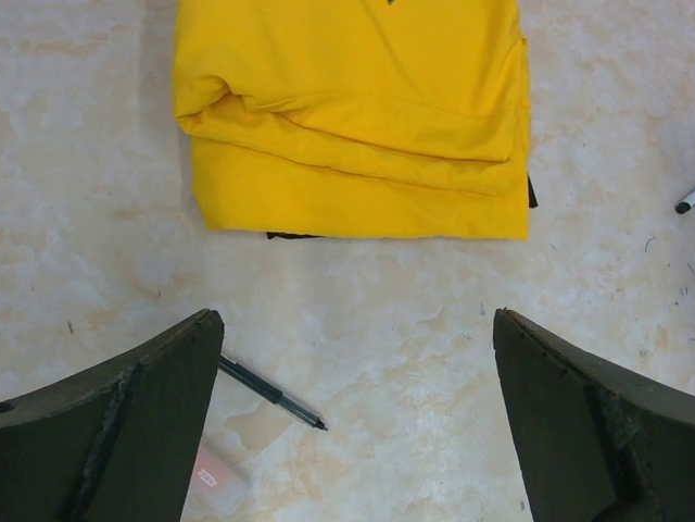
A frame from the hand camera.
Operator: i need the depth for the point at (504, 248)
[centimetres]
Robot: 38.5 centimetres.
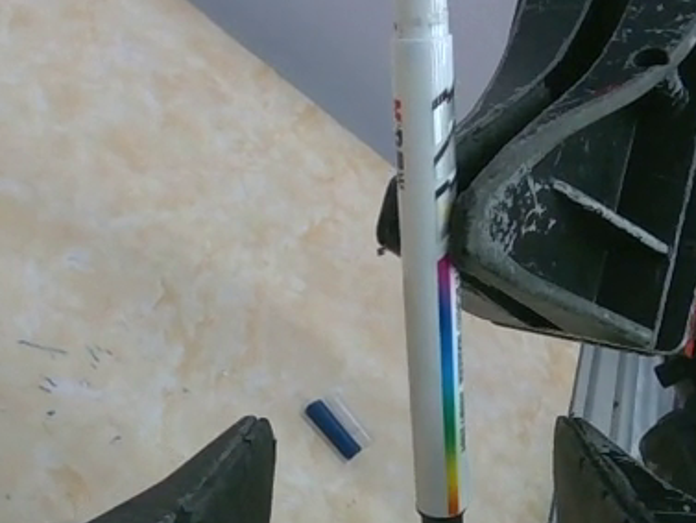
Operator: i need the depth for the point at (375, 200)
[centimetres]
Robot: 68.0 centimetres.
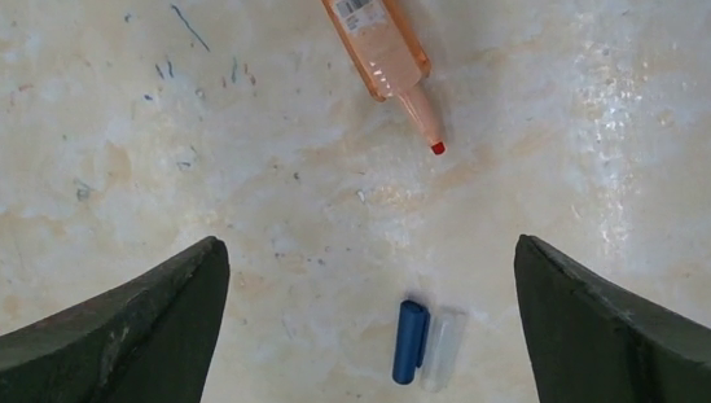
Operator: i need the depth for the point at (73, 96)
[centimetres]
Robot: 26.3 centimetres.
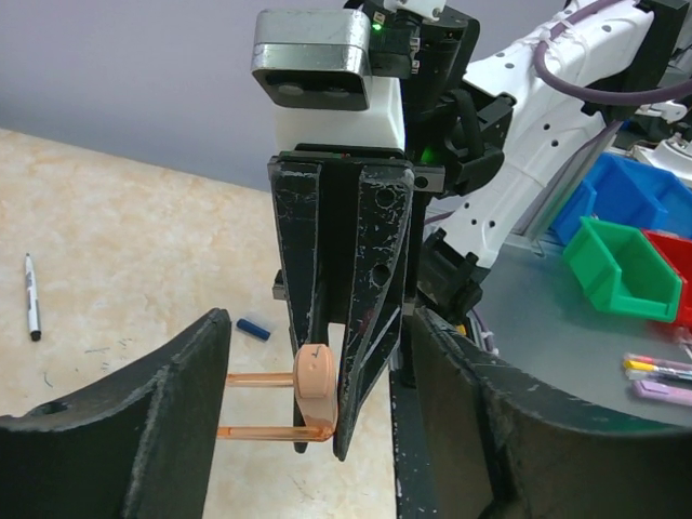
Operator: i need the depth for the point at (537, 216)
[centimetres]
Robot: 88.5 centimetres.
